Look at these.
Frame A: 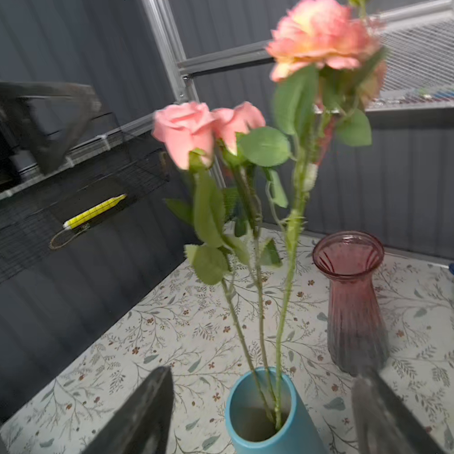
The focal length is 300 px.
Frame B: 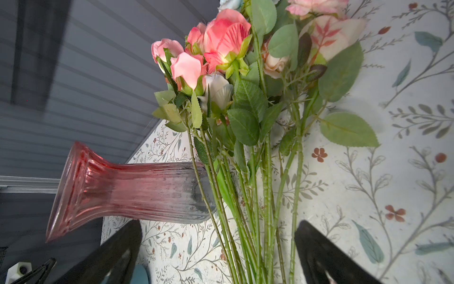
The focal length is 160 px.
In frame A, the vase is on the right.
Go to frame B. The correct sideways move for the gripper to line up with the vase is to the left.
